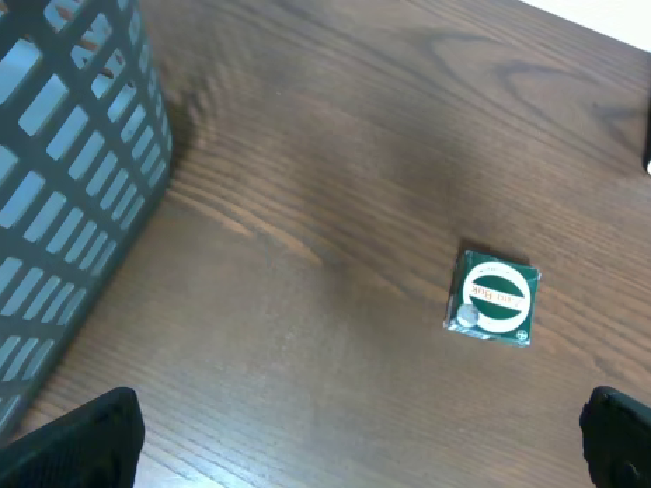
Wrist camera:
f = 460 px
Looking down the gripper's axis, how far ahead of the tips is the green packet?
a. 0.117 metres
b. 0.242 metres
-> b. 0.242 metres
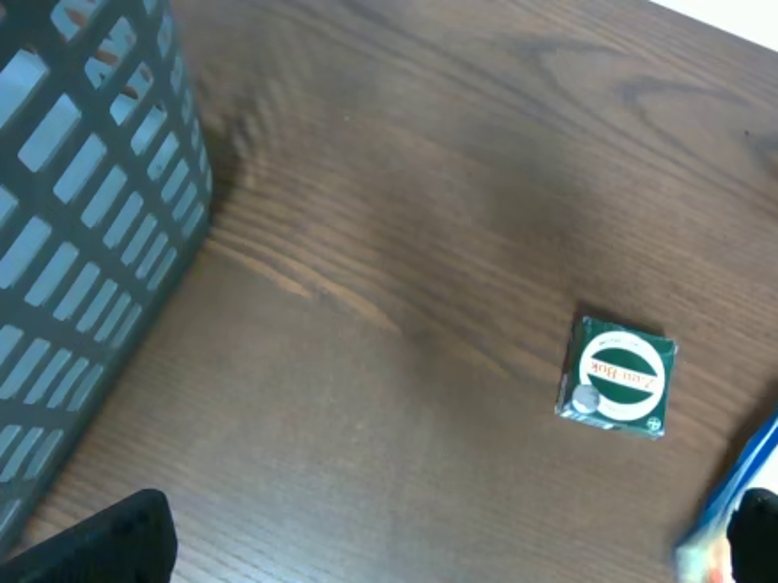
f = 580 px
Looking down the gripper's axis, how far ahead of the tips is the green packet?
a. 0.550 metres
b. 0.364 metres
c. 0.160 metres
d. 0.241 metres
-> d. 0.241 metres
